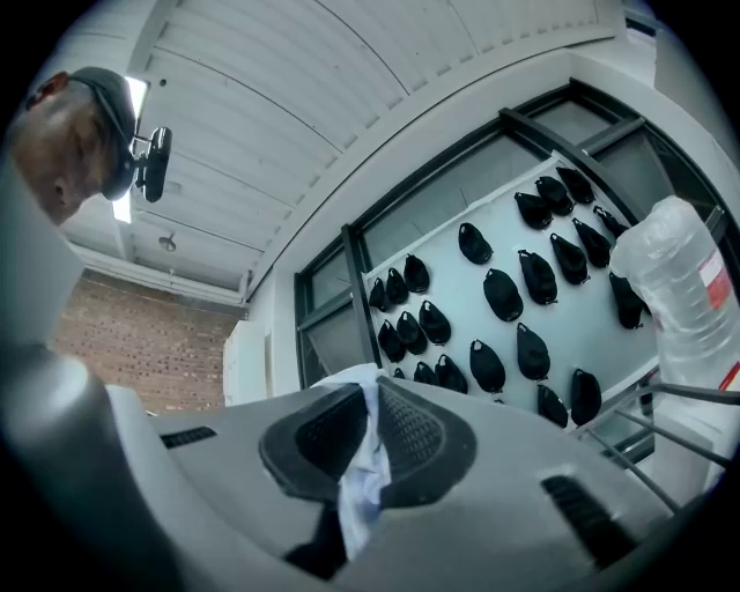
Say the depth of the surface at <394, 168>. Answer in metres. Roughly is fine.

1.2

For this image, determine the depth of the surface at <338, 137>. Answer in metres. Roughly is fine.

1.1

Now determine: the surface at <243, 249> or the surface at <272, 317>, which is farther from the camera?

surface at <243, 249>

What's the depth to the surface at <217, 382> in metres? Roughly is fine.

1.7

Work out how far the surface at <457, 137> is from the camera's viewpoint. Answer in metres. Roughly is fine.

1.0

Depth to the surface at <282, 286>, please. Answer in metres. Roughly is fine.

1.9

